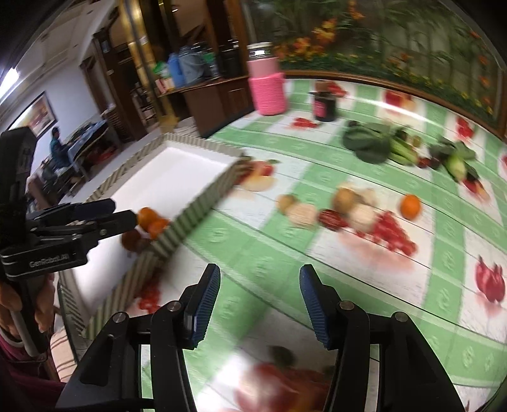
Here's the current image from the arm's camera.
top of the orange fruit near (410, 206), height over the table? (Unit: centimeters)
~2.4 cm
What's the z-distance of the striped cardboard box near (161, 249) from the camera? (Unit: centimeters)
~19.7 cm
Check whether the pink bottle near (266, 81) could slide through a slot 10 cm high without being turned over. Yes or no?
no
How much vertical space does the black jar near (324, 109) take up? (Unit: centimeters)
~5.7 cm
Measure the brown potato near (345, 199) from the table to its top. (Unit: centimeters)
~3.7 cm
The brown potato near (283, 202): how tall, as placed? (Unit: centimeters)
~1.9 cm
